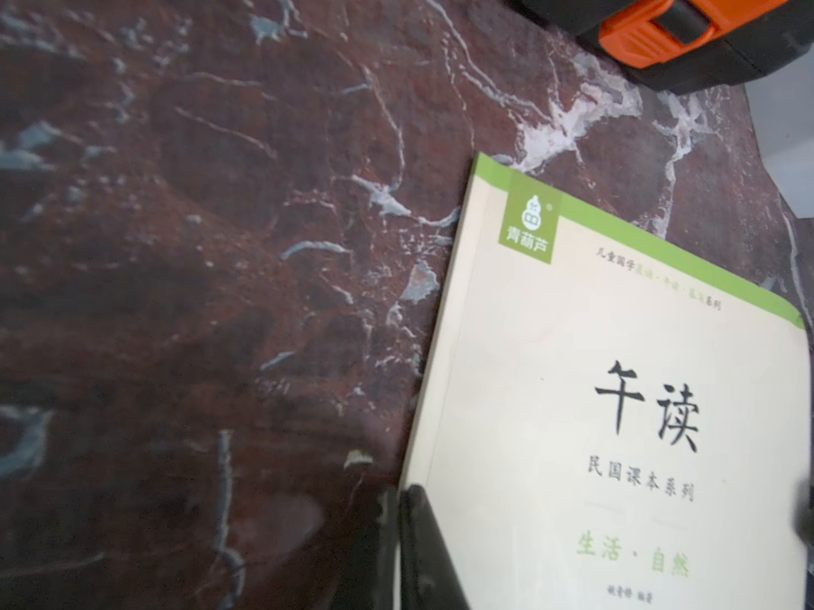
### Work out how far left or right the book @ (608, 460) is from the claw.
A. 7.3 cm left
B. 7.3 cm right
B

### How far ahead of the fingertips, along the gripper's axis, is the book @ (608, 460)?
2.6 cm.

